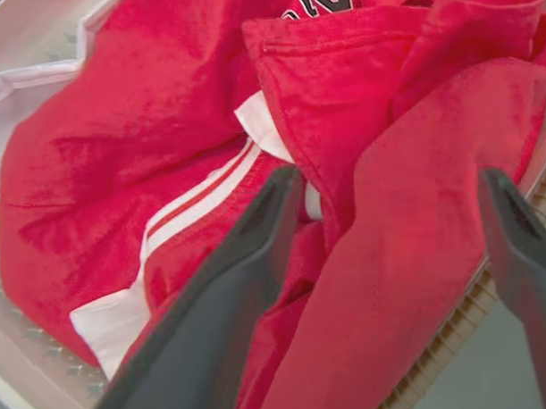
Prompt: How far off is the point at [63, 308] from the point at [262, 143]? In metres, please. Digits only.
Response: 0.115

Prompt: How far off is the point at [16, 205] from the point at [45, 118]? In metres, please. Digits only.
Response: 0.039

Prompt: How far off is the point at [62, 56] from the point at [391, 60]? In metres, please. Digits only.
Response: 0.162

Prompt: What depth does the camera see the point at [62, 56] at? In metres, please. Digits only.
Response: 0.232

